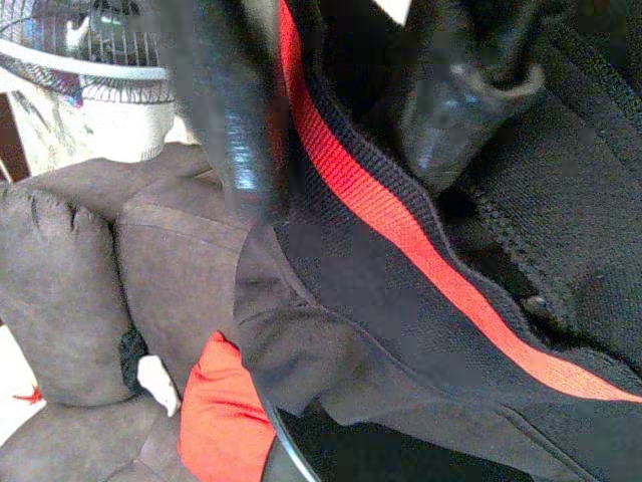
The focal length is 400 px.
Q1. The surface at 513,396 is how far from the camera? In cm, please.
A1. 9.6 centimetres

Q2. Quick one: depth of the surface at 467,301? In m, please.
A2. 0.077 metres

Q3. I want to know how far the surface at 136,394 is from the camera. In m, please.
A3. 0.844 metres

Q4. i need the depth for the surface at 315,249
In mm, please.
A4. 99 millimetres

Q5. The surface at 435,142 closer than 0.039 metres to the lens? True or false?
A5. false

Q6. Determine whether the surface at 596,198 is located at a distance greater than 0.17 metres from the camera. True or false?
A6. false

